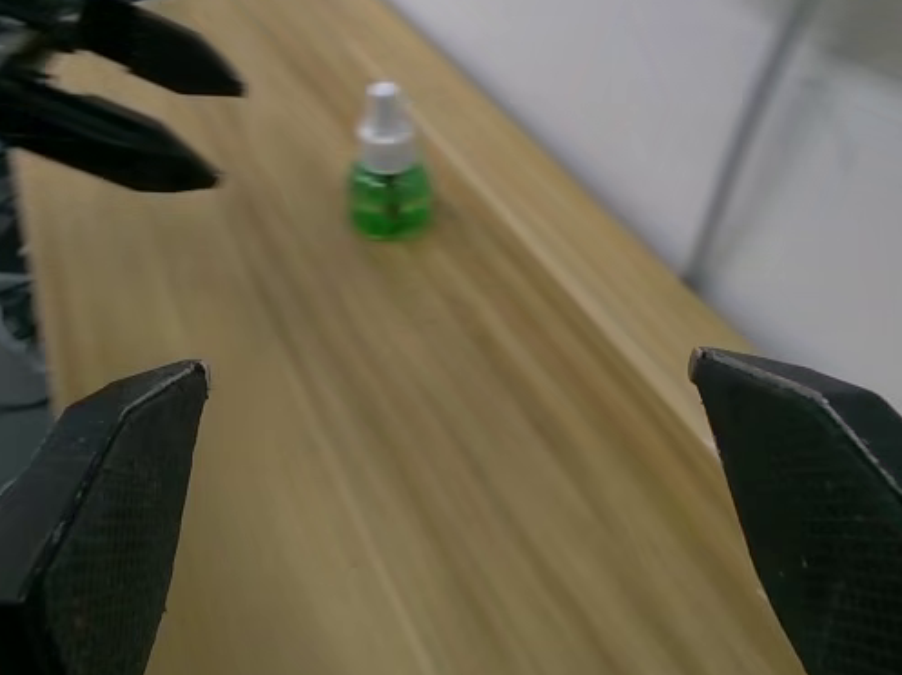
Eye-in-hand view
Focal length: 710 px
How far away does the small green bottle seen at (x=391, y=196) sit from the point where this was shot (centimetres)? 40.4 centimetres
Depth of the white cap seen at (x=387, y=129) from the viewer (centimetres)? 38.7 centimetres
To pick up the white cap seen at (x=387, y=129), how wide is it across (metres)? 0.030 metres
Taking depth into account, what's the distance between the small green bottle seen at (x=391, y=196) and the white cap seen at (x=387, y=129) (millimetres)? 38 millimetres
